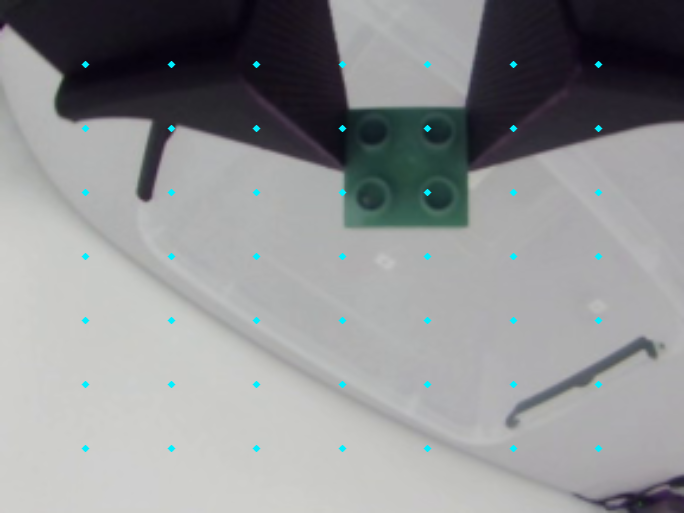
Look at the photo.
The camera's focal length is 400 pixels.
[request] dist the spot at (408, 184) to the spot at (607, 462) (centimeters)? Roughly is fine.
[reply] 76 cm.
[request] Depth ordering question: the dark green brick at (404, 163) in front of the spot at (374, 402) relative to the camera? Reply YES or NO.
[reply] YES.
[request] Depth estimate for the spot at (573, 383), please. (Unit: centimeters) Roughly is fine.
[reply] 21 cm.
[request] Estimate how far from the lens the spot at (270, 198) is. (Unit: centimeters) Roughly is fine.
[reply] 29 cm.
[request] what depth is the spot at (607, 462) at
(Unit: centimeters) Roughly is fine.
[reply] 55 cm.
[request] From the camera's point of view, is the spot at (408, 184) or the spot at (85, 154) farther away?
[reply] The spot at (85, 154).
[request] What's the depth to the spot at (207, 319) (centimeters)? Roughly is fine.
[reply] 58 cm.
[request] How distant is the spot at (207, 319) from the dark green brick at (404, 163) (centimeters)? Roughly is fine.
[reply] 54 cm.
